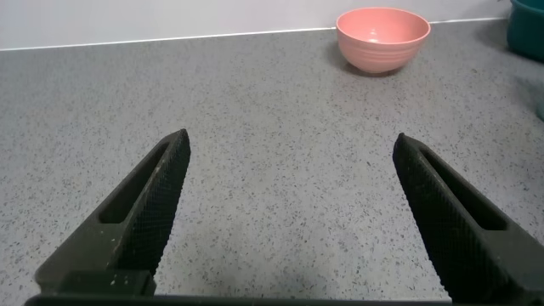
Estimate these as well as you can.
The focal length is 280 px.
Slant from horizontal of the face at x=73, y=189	0 deg
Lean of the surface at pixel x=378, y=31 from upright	36 deg
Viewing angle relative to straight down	44 deg
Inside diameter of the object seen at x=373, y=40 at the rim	0.14 m
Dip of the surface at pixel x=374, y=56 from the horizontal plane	75 deg
